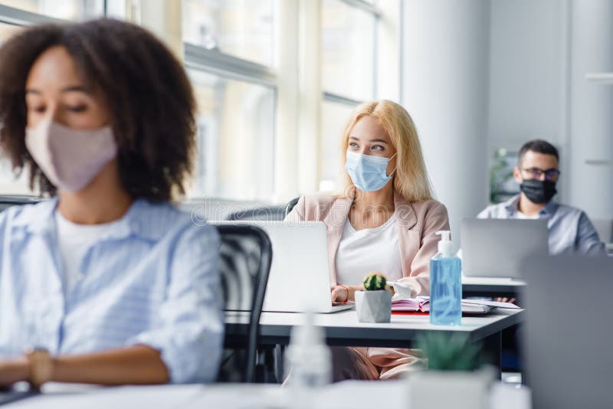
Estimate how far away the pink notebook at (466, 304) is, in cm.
231.4
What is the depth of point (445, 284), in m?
2.06
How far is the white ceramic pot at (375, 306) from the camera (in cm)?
207.8
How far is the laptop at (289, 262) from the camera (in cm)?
220.1
